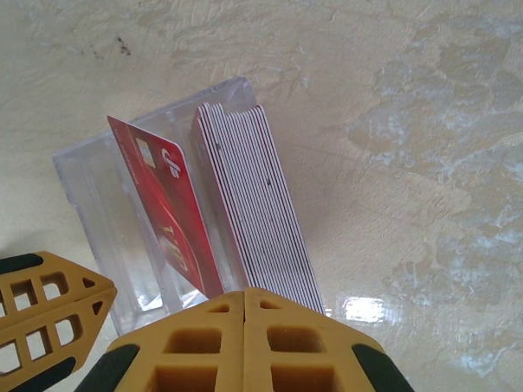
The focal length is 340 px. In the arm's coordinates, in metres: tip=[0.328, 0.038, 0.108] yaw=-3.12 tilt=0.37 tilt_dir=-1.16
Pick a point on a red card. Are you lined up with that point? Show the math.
Red card: pixel (154, 160)
Going straight down, the gripper lands at: (254, 279)
Gap right in the image ≈ -0.035 m
Gap up in the image ≈ 0.039 m
Image right, in the arm's axes = (cos(yaw), sin(yaw)) = (cos(-3.12), sin(-3.12)) = (-1.000, -0.022)
Image up, in the arm's axes = (-sin(yaw), cos(yaw)) = (0.022, -1.000)
Move = gap right * image right + gap up * image up = -0.035 * (-1.000, -0.022) + 0.039 * (0.022, -1.000) = (0.036, -0.038) m
New position = tip + move = (0.328, 0.038) + (0.036, -0.038) = (0.364, 0.000) m
Length of the move = sqrt(0.036^2 + (-0.038)^2) = 0.052 m
Lined up (within 0.02 m)? 0.052 >= 0.02, so no
